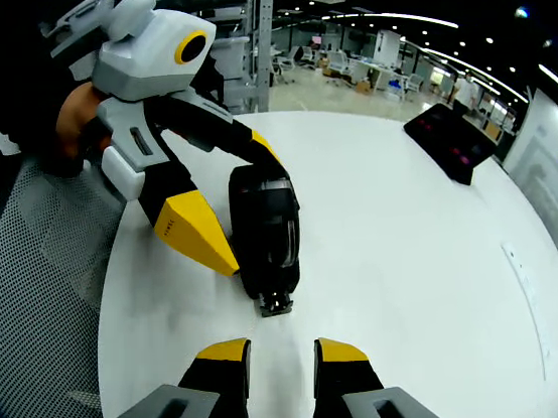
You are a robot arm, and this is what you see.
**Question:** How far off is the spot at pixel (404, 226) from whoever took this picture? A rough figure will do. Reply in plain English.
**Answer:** About 22 centimetres.

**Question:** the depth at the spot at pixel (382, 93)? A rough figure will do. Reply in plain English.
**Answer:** About 335 centimetres.

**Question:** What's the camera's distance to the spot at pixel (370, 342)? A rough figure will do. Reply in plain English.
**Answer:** Close to 14 centimetres.

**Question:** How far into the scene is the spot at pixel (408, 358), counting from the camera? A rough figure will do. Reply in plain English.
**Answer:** Around 12 centimetres.

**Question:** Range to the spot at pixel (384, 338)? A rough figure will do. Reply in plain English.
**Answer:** Depth: 14 centimetres.

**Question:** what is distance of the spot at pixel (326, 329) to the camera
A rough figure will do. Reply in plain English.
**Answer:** About 15 centimetres.

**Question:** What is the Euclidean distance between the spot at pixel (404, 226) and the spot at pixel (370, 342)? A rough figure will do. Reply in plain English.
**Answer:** About 14 centimetres, straight-line.

